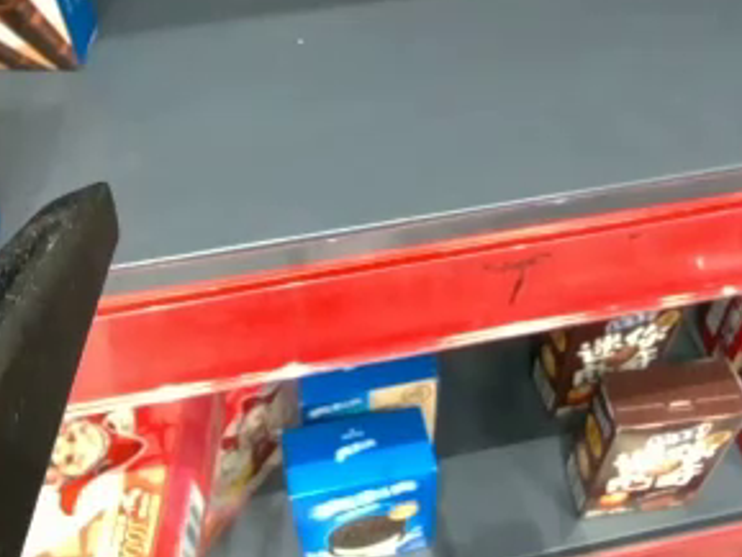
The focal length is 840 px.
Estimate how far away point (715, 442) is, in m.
0.58
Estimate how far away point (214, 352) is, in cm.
29.3
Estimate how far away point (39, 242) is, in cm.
11.1
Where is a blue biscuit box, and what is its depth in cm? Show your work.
Position in the image: (360, 465)
Opposite edges: (292, 500), (436, 473)
Apparent span = √((436 - 292)² + (500 - 473)²) = 147 px
Physical span ≈ 9.4 cm
Depth = focal length · physical span / apparent span = 840 · 9.4 / 147 = 53.7 cm
